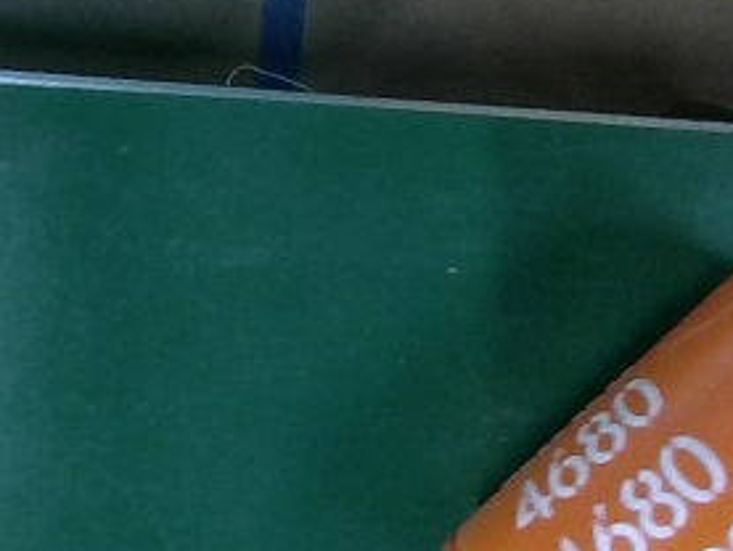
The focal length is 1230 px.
Query: How far does the camera sit from pixel (136, 139), in cm? Leave out the unit.
Result: 22.7
Query: Please report the distance between the lens and pixel (273, 398). Measure in cm. Leave out the unit.
Result: 23.8
Query: If you measured from the camera, would pixel (210, 3) or pixel (146, 303) be closer?
Result: pixel (146, 303)
